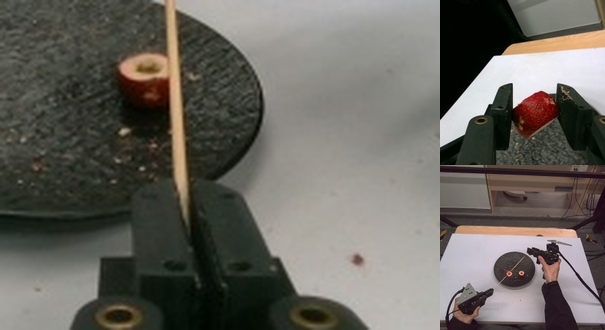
- So how far away from us is the point at (426, 101) in this picture?
- About 13.9 inches.
- I'd like to know the distance between the point at (400, 14) and the point at (361, 215).
- About 9.8 inches.
- How far away from the viewer does the point at (101, 135) sit?
- About 9.9 inches.
- How much distance separates the camera from the point at (400, 14)?
- About 17.9 inches.
- Compute the depth difference, the point at (361, 215) minus the point at (341, 292).
- About 1.6 inches.
- How far do you reckon the point at (294, 135) is from the point at (101, 135)?
- About 4.1 inches.
